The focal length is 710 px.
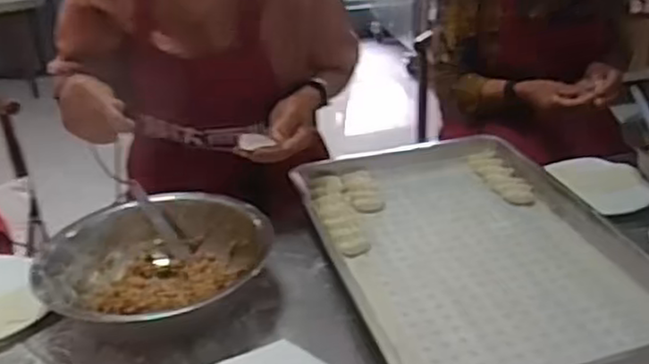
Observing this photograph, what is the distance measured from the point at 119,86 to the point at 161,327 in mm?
463

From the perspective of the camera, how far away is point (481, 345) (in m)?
0.823

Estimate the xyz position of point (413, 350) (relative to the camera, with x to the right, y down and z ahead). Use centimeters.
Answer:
(10.3, 19.5, 81.8)

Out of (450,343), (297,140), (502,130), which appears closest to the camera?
(450,343)

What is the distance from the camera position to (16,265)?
3.194 feet

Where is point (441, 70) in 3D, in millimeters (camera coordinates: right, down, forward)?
(252, -242, 1520)

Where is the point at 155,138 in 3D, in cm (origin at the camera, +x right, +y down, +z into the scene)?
(-28.2, -7.3, 122.3)

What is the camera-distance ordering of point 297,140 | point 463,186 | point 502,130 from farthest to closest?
point 502,130 > point 463,186 > point 297,140

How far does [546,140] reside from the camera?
141.9 cm

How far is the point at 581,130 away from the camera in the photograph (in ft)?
4.292

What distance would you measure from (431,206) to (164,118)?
0.461 metres

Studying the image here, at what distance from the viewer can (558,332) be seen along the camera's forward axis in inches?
32.43

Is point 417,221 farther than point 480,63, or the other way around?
point 480,63

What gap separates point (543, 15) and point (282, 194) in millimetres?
729

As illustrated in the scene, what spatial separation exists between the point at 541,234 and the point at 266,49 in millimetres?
518

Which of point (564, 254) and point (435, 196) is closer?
point (564, 254)

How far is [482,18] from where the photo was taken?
144.8 cm

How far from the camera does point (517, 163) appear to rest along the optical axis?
1167 millimetres

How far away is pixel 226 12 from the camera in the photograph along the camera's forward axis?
3.707 feet

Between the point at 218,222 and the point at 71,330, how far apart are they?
9.39 inches

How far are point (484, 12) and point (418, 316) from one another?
2.605 ft

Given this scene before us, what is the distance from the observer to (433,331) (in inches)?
33.80

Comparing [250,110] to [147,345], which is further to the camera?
[250,110]
